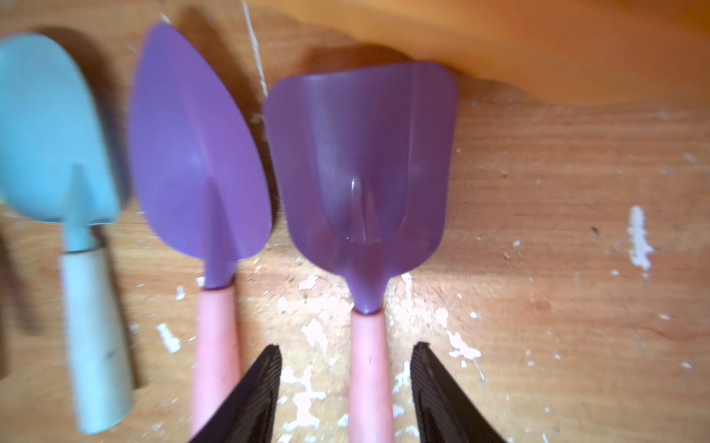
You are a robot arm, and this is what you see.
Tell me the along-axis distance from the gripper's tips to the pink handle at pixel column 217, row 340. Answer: 1.0 in
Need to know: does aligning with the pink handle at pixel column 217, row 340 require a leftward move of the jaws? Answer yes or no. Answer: Yes
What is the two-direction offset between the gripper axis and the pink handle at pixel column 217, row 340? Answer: 2.7 in left, then 1.0 in down
